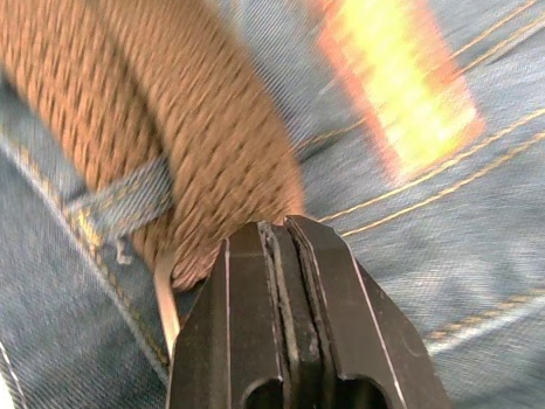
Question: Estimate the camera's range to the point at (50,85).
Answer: approximately 4 inches

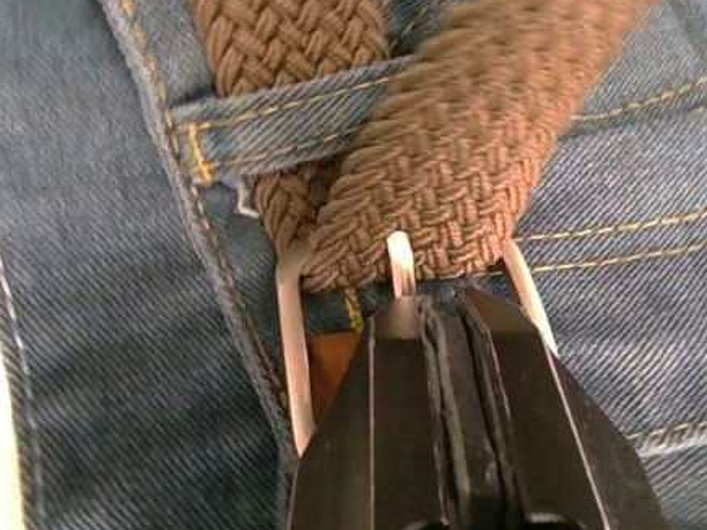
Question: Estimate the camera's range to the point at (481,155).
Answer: approximately 4 inches

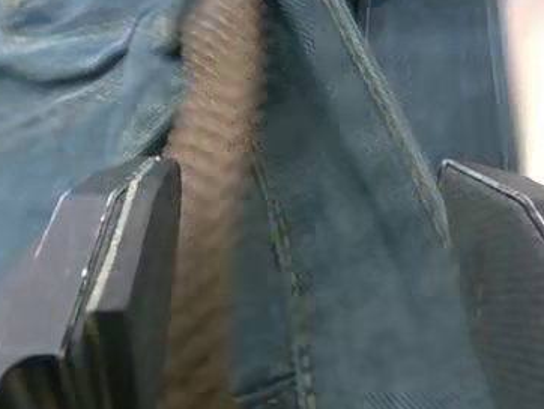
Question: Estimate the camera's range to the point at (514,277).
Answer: approximately 3 inches

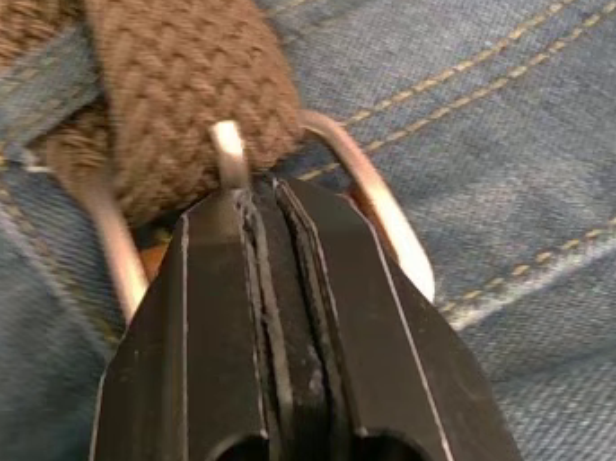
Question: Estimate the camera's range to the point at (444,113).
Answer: approximately 5 inches

